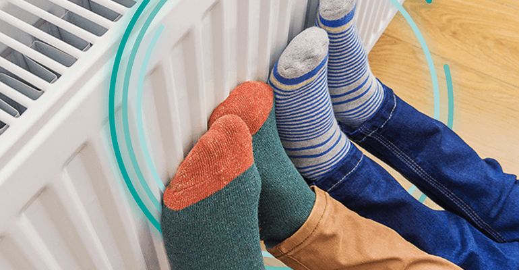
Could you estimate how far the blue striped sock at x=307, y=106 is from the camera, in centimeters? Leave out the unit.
83.3

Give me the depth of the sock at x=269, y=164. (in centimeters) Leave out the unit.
79.7

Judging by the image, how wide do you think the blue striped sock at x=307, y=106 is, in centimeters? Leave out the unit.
7.4

